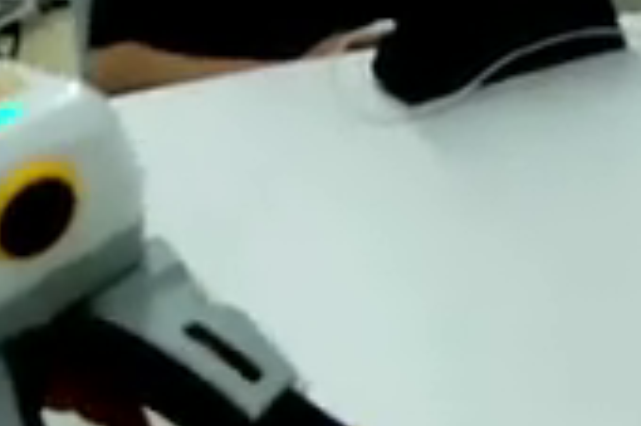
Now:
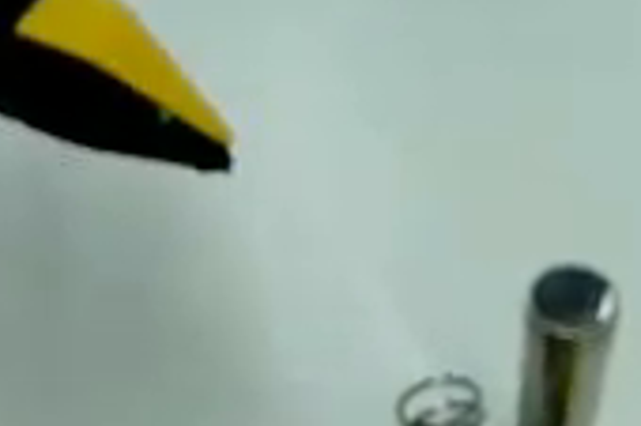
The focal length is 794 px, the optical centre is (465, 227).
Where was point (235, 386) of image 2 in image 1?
out of view
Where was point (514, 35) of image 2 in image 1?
[590, 311]
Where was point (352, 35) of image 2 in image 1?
[481, 309]
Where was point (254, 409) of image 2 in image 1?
out of view
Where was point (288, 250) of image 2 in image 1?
out of view
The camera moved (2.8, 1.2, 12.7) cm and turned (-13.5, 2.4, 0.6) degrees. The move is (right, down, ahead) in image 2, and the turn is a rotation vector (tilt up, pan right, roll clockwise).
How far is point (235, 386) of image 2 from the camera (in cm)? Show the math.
Match in image 1: out of view, so can't triangulate
Estimated depth ≈ 15.5 cm
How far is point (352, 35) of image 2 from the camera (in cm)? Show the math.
Match in image 1: (481, 309)
Lens distortion: small
Without the rotation = (481, 309) rotated by (13.5, -2.4, -0.6) degrees = (447, 121)
Shift in x = 447 − 352 = 95 px
Pixels from centre = 447 − 465 = -18 px
Depth = (focal length × move right − pixels from centre × move ahead) ÷ shift = (794 × 2.8 − (-18) × 12.7) ÷ 95 = (2223.2 − (-228.6)) ÷ 95 = 2451.8 ÷ 95 = 25.8 cm
